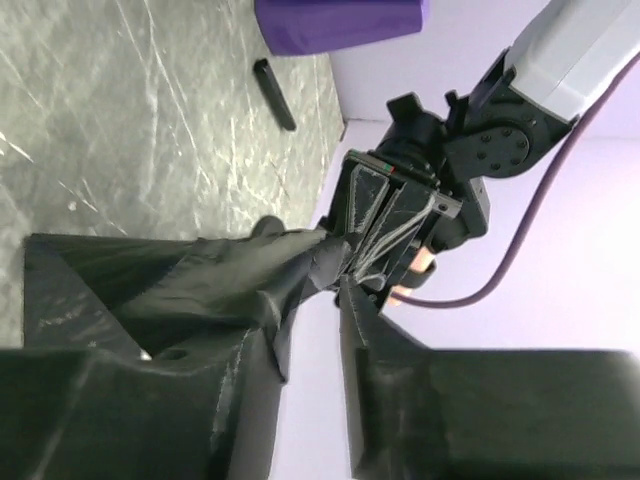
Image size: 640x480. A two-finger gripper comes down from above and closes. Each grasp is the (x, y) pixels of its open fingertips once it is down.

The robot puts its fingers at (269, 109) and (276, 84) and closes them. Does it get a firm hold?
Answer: Yes

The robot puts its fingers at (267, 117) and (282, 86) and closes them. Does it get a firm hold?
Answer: Yes

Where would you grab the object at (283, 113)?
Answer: [[271, 123], [277, 75]]

